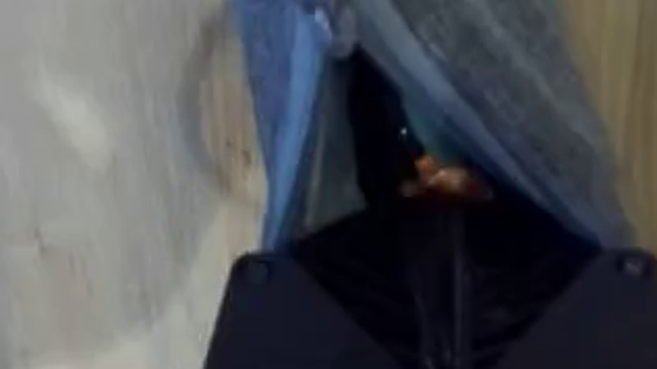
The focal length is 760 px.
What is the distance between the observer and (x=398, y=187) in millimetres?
185

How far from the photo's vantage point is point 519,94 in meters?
0.17

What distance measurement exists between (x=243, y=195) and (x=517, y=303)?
144 mm

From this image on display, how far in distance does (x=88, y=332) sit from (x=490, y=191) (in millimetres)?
203

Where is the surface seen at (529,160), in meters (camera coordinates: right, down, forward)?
(0.045, -0.005, 0.166)

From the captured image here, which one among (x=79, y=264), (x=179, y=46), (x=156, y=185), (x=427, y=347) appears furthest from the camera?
(x=79, y=264)

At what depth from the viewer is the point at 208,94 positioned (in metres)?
0.26

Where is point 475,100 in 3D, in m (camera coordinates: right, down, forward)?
(0.034, -0.019, 0.170)

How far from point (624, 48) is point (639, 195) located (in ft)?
0.16

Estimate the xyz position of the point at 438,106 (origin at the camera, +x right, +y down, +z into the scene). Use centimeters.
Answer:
(2.5, -1.8, 17.2)

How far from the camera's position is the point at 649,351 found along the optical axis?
0.431 ft

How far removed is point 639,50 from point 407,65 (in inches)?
3.50

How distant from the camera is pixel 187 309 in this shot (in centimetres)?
30.0

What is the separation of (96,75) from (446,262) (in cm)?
15.9

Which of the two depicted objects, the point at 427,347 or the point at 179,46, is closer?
the point at 427,347

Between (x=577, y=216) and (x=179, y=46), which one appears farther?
(x=179, y=46)

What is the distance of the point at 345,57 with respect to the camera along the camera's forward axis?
167 mm

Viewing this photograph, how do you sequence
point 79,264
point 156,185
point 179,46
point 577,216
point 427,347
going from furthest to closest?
point 79,264
point 156,185
point 179,46
point 577,216
point 427,347

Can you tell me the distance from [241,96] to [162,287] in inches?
3.37

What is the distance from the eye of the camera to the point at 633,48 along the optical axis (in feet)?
0.71

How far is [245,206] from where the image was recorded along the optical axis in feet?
0.90

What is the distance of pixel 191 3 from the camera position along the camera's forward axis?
25.2 centimetres

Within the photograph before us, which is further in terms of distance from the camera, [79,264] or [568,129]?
[79,264]
